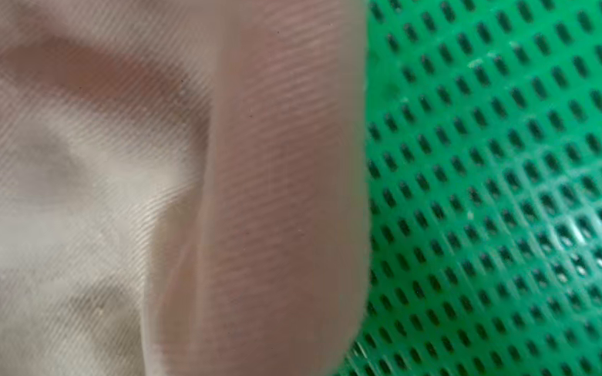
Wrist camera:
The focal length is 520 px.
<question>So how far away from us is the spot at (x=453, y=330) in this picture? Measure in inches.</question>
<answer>8.5 inches.</answer>
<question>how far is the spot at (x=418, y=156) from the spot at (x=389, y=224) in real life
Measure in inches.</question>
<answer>1.1 inches.</answer>
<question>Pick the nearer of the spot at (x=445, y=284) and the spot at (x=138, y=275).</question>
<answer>The spot at (x=138, y=275).</answer>
